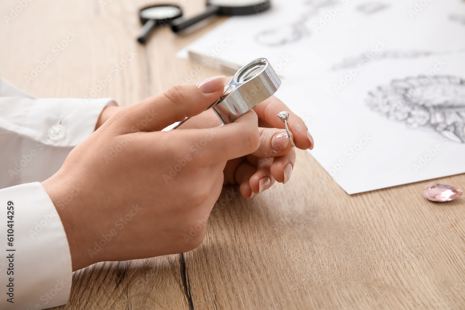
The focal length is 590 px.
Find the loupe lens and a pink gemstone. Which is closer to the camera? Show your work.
Loupe lens: at (160, 12), depth ~ 51.0 cm
Pink gemstone: at (441, 192), depth ~ 28.5 cm
Comparison: 28.5 < 51.0
Closer: pink gemstone
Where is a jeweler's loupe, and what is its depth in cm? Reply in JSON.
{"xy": [245, 90], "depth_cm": 24.5}
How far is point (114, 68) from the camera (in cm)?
43.8
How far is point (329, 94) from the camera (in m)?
0.374
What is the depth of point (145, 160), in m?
0.245
